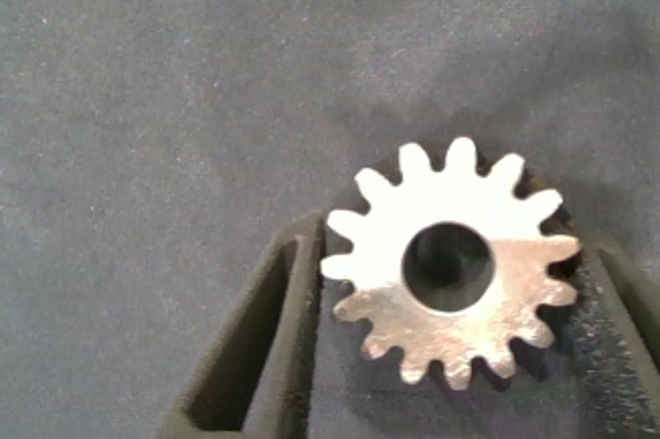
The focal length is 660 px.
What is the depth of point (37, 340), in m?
0.144
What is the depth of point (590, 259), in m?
0.112
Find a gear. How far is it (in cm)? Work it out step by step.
Location: (452, 255)
Edge pixels: (355, 286), (562, 235)
Size in the image = √((562 − 355)² + (286 − 235)²) = 213 px
Real size ≈ 3.7 cm
Distance from the camera = focal length × real size / size in the image = 660 × 3.7 / 213 = 11.5 cm
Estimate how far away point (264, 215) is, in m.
0.133
